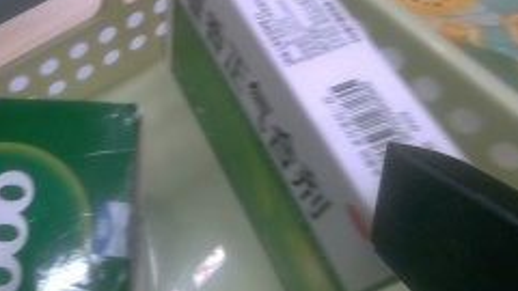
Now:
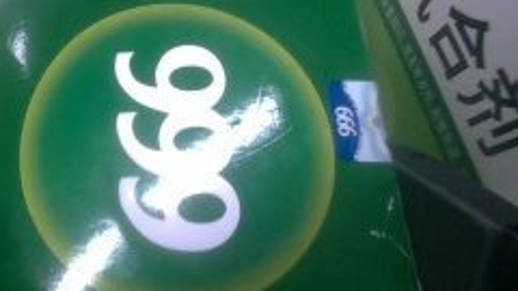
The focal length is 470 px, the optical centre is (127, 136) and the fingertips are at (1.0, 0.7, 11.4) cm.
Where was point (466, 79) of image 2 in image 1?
[292, 169]
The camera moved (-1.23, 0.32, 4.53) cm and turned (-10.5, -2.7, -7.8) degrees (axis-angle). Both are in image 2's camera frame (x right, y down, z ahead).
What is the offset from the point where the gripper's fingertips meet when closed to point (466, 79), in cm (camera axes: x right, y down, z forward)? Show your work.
Same point in image 1: (292, 169)
Lens distortion: small
Without the rotation = (292, 169) rotated by (10.5, 2.7, 7.8) degrees = (317, 107)
Disparity in x = 317 - 466 = -149 px
Pixels from centre = 317 - 127 = 190 px
Depth = (focal length * move right - pixels from centre * move ahead) / disparity = (470 * (-1.23) - 190 * 4.53) / (-149) = (-578.1 - 860.7) / (-149) = -1438.8 / (-149) = 9.7 cm
Right of the camera = (x - centre x) * depth / focal length = (466 - 127) * 9.7 / 470 = 7.0 cm
Down from the camera = (y - centre y) * depth / focal length = (79 - 136) * 9.7 / 470 = -1.2 cm
Offset = (right, down, depth) - fingertips = (7.0, -1.2, 9.7) - (1.0, 0.7, 11.4) = (6.0, -1.9, -1.7) cm
Between the fingers? no
